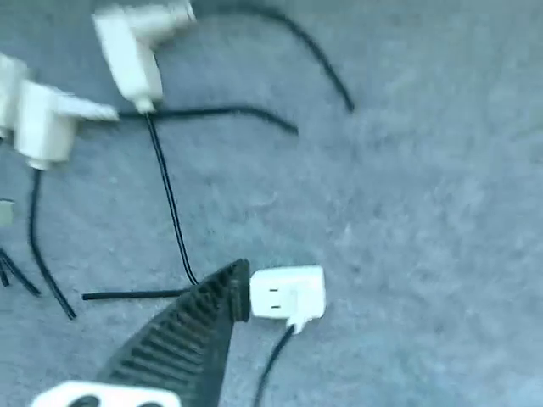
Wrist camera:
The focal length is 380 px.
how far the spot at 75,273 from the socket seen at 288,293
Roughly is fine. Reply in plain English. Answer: About 178 mm apart.
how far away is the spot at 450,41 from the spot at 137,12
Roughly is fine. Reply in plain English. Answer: The distance is about 195 mm.
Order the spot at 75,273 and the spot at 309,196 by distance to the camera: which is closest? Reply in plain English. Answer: I'd say the spot at 309,196.
